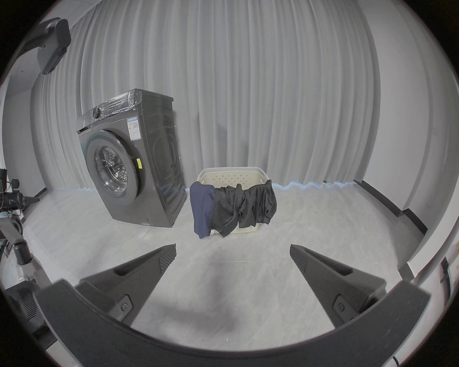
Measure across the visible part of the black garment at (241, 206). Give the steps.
Physical size: about 22.3 cm
Opposite edges: (237, 184), (246, 227)
Size in the image = sqrt((246 - 237)^2 + (227 - 184)^2) = 44 px
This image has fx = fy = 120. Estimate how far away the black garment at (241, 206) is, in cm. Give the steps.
Distance = focal length * physical size / size in the image = 120 * 22.3 / 44 = 60.8 cm
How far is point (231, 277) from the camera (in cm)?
51.5
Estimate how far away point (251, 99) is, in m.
0.84
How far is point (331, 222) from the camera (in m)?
0.78
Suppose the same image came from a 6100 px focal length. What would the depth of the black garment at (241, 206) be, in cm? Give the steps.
Distance = focal length * physical size / size in the image = 6100 * 22.3 / 44 = 3091.6 cm
